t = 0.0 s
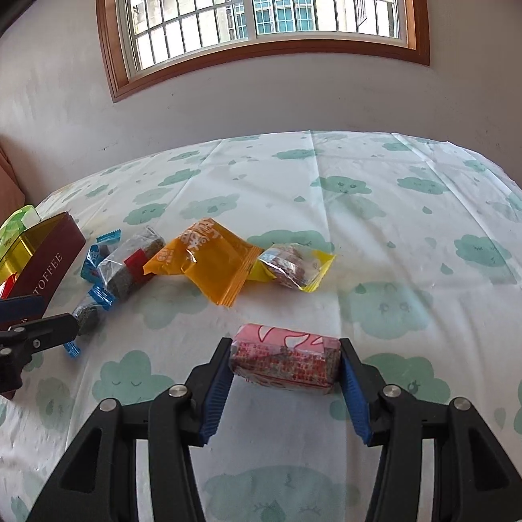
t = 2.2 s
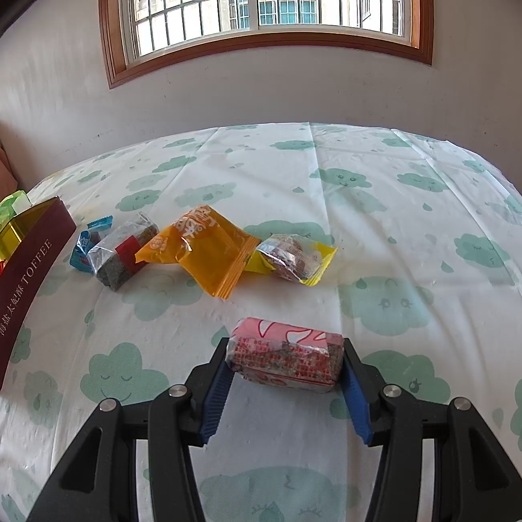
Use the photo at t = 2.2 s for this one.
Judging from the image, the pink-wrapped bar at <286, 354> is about 0.05 metres long.
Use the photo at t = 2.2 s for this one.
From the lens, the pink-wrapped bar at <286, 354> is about 0.10 metres away.
